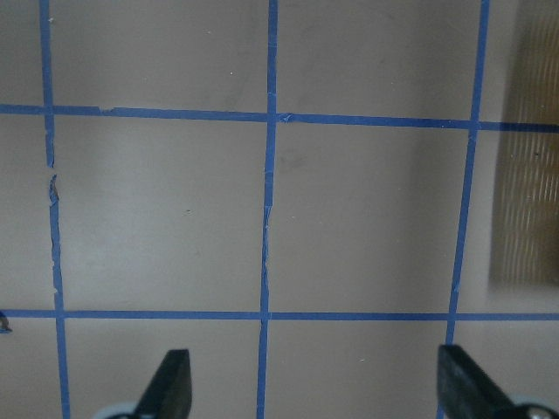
With the surface at [60, 88] set to zero depth, the surface at [420, 354] sits at 0.083 m.
The camera is separated from the surface at [314, 191] by 0.474 m.
The camera is separated from the surface at [241, 320] by 0.497 m.
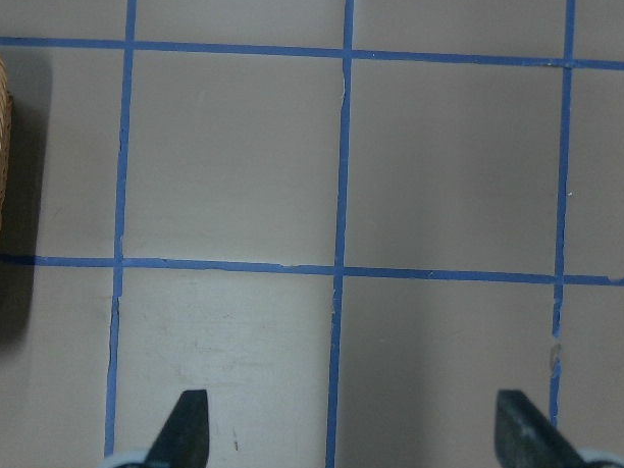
The camera is separated from the surface at [332, 331] by 0.507 m.
The camera is separated from the surface at [62, 227] by 0.505 m.
